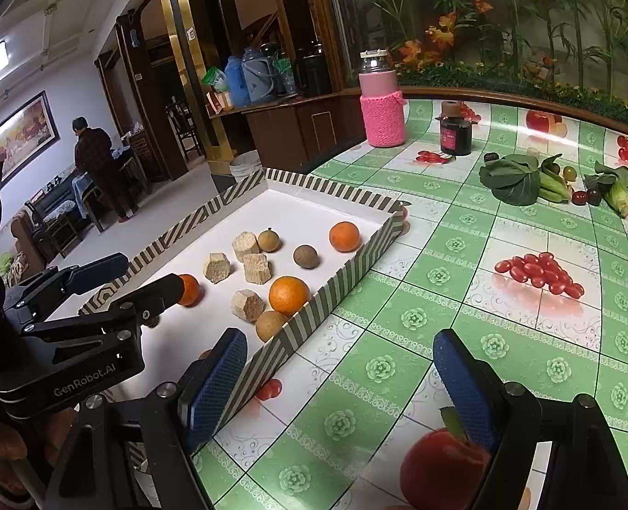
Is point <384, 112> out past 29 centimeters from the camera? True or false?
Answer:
true
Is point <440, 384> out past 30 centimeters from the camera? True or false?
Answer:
false
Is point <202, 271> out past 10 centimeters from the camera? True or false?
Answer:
true
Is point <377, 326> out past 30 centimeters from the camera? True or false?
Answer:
false
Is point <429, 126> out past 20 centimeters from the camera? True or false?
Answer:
true
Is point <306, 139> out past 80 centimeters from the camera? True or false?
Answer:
true
